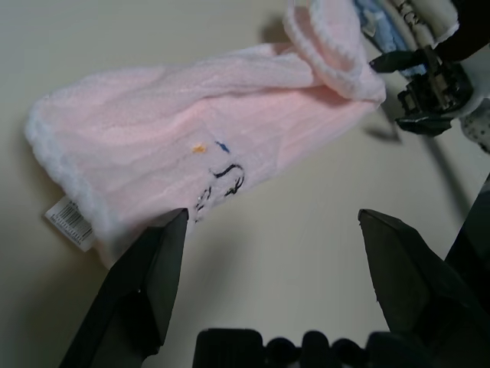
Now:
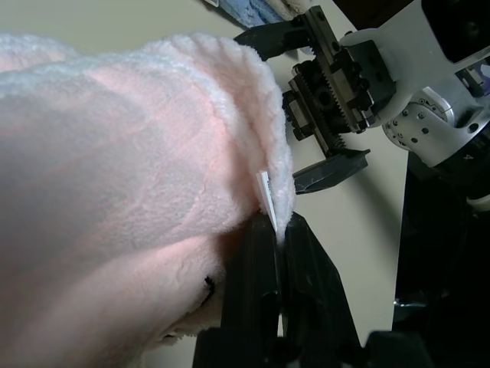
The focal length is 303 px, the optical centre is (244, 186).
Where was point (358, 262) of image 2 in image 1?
[433, 204]
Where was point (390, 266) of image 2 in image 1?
[455, 223]
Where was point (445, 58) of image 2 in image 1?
out of view
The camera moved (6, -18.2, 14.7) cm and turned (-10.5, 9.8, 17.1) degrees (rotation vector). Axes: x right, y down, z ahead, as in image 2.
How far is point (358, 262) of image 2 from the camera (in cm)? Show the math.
In image 1: (433, 204)
Lens distortion: small
Corrected for the turn = (433, 204) rotated by (10.5, -9.8, -17.1) degrees = (360, 104)
Shift in y = 104 - 262 = -158 px
Pixels from centre = 104 - 186 = -82 px
Depth = (focal length · move down - pixels from centre · move ahead) / shift = (303 · (-18.2) - (-82) · 14.7) / (-158) = (-5514.6 - (-1205.4)) / (-158) = -4309.2 / (-158) = 27.3 cm
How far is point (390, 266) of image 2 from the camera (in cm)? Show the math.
In image 1: (455, 223)
Lens distortion: small
Corrected for the turn = (455, 223) rotated by (10.5, -9.8, -17.1) degrees = (382, 116)
Shift in y = 116 - 266 = -150 px
Pixels from centre = 116 - 186 = -70 px
Depth = (focal length · move down - pixels from centre · move ahead) / shift = (303 · (-18.2) - (-70) · 14.7) / (-150) = (-5514.6 - (-1029)) / (-150) = -4485.6 / (-150) = 29.9 cm
